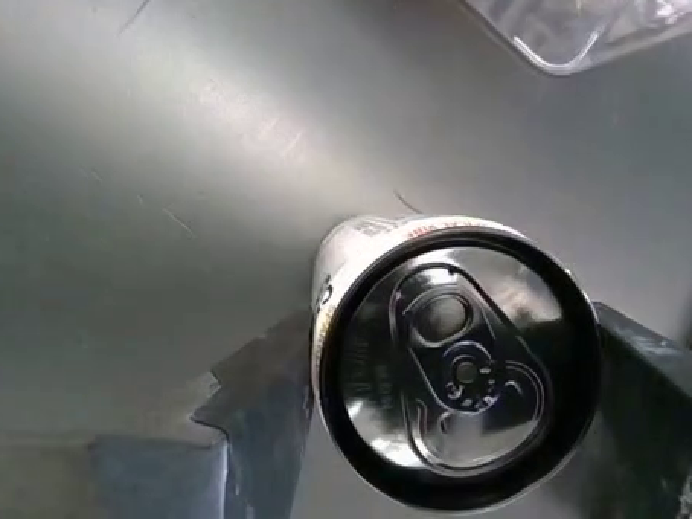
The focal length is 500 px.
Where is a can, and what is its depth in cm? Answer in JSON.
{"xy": [458, 351], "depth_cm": 9.5}
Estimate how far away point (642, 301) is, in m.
0.284
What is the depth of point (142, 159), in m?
0.218
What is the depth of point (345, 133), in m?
0.240
